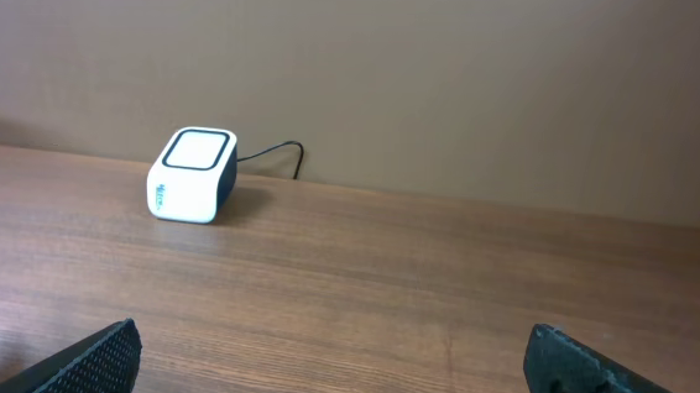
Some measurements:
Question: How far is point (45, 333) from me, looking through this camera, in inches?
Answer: Around 12.4 in

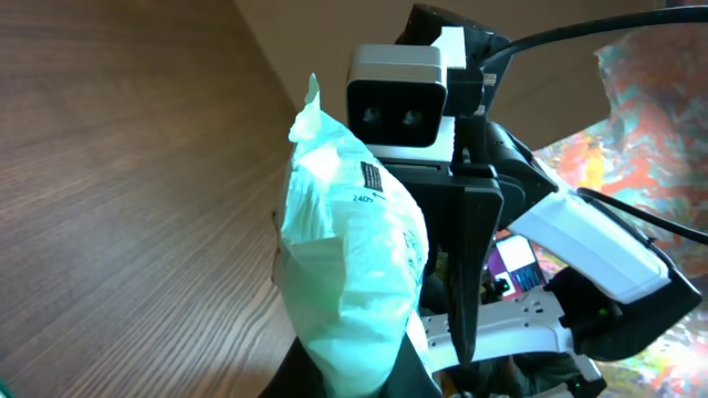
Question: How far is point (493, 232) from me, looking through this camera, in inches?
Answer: Around 6.4 in

